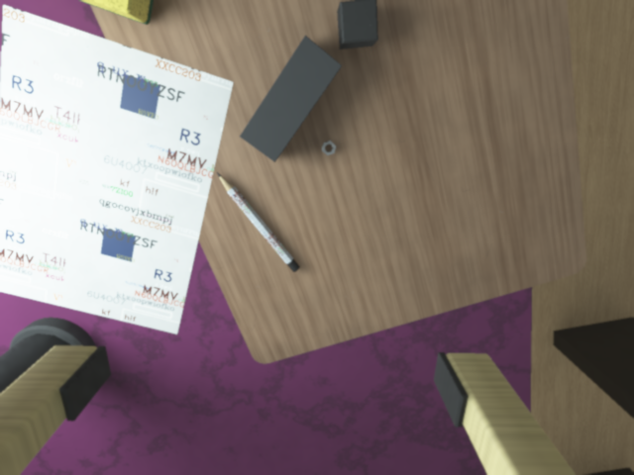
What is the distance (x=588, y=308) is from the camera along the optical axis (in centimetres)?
147.7

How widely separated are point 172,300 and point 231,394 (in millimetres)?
151

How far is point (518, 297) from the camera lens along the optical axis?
0.427 meters

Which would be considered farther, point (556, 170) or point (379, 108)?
point (556, 170)

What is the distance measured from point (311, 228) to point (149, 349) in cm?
25.6

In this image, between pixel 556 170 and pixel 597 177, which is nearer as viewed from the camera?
pixel 556 170

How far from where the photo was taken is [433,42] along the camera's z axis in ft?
1.098

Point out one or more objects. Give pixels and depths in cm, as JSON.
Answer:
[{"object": "block", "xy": [290, 99], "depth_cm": 31.3}, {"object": "cube", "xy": [358, 24], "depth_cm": 30.1}, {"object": "nut", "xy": [328, 142], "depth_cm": 35.5}, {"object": "pencil", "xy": [260, 225], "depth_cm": 37.8}]

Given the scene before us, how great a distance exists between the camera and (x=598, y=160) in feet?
4.194

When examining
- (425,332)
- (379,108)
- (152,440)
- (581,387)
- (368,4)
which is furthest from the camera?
(581,387)

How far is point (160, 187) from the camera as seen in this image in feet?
1.218

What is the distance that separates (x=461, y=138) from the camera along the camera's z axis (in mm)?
364

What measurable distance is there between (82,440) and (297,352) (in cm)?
32.5

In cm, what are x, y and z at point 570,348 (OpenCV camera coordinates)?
(101.8, 44.8, 141.3)

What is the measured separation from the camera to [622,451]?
5.738ft

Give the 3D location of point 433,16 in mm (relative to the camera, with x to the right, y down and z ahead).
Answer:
(109, -207, 328)

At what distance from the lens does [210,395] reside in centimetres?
46.1

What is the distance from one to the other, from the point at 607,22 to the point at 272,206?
1.407 meters
